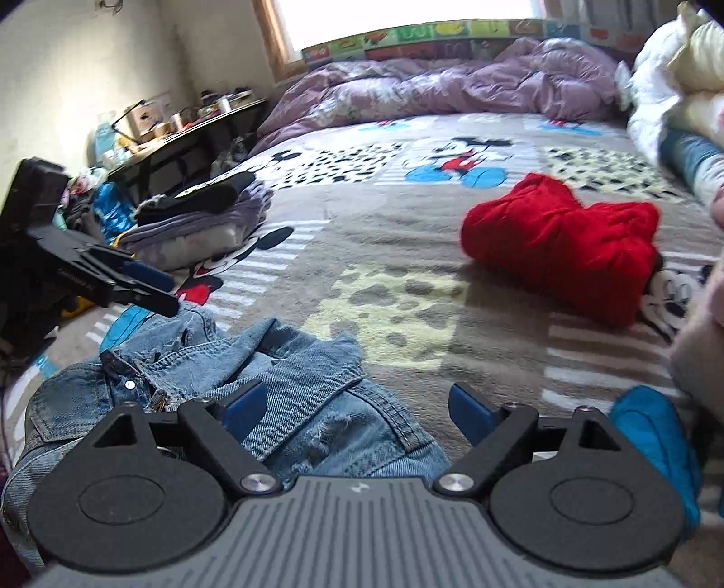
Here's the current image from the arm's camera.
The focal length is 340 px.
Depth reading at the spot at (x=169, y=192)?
188.8 centimeters from the camera.
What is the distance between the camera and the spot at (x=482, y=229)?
I'd estimate 30.9 centimeters.
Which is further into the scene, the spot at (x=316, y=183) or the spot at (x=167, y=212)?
Farther: the spot at (x=316, y=183)
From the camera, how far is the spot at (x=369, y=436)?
The camera is 16.2 centimeters from the spot at (x=369, y=436).
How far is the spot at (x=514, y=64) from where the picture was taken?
Approximately 99.4 centimeters.
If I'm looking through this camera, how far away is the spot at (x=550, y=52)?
86.2 centimeters, roughly.
